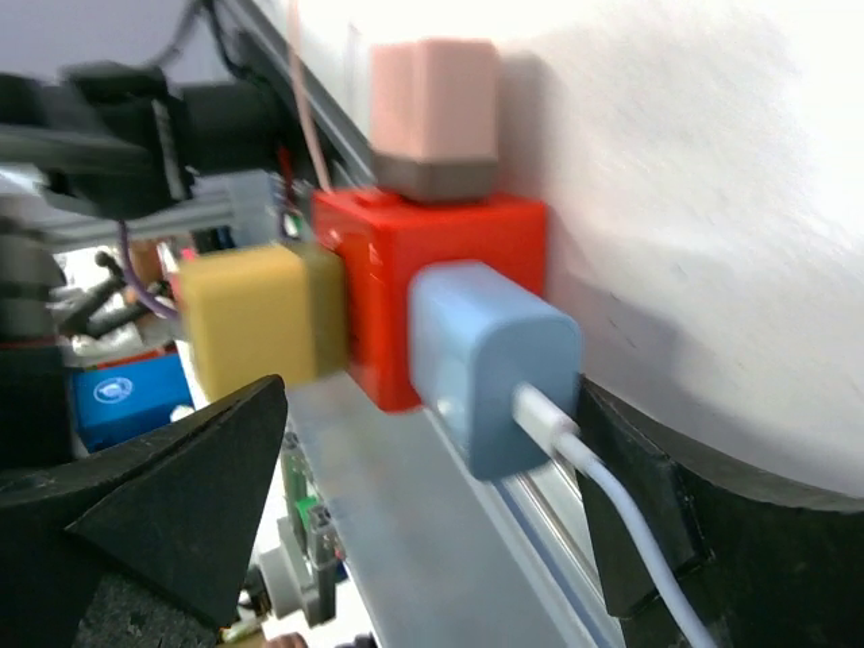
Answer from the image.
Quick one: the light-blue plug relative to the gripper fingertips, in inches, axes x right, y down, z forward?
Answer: (0.6, -0.6, -1.3)
